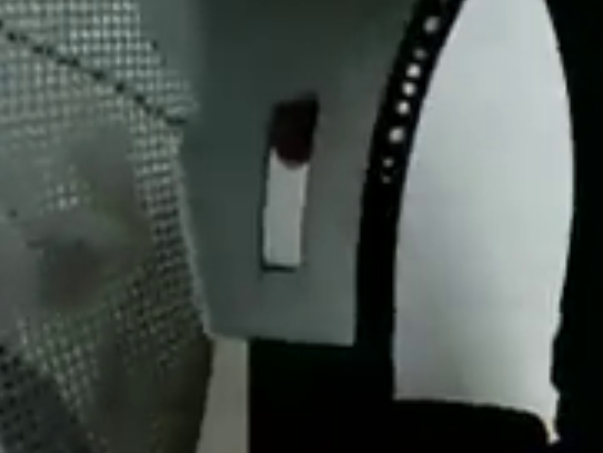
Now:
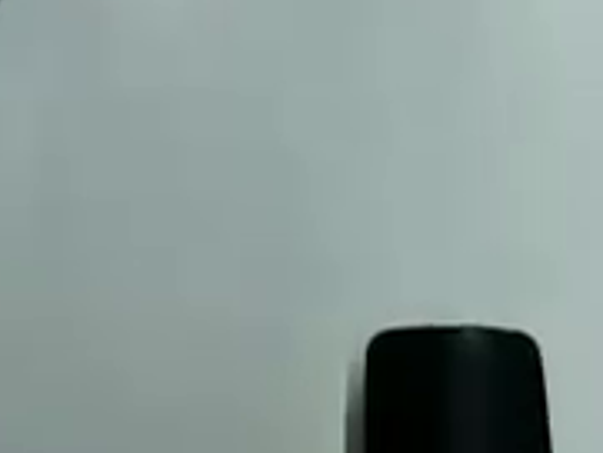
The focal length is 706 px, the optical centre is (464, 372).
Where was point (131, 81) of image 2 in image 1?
hidden
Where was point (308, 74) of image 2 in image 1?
out of view
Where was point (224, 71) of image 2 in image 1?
out of view
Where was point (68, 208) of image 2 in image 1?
hidden
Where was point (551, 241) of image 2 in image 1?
out of view
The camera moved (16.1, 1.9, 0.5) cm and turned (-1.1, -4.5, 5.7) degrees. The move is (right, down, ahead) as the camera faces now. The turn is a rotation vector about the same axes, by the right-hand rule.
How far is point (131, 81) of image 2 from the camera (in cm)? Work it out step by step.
Match in image 1: hidden, so can't triangulate
Depth: about 20.6 cm
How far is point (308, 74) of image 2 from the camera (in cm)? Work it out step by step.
Match in image 1: out of view, so can't triangulate
Depth: about 20.3 cm
